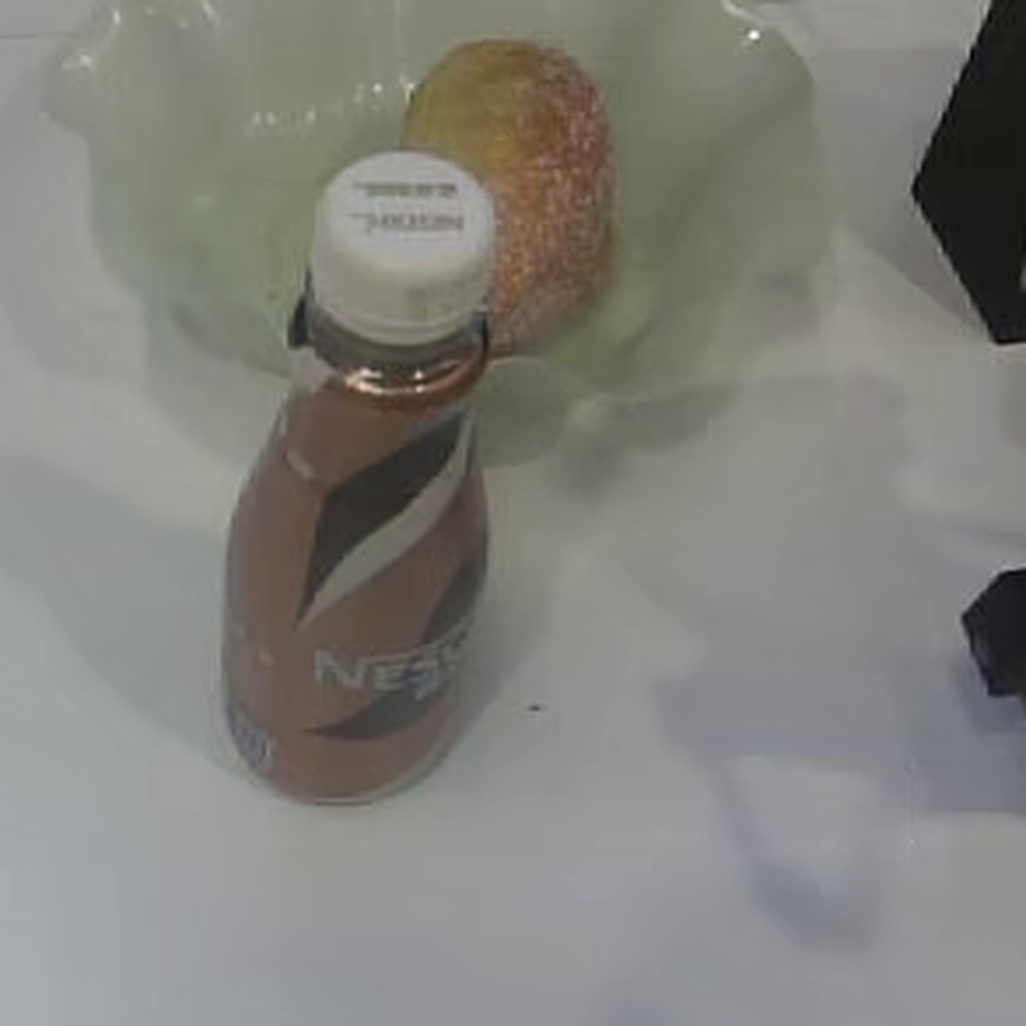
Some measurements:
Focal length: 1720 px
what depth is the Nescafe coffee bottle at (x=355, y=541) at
Its depth is about 13.6in.
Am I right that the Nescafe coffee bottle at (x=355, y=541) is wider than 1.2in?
Yes
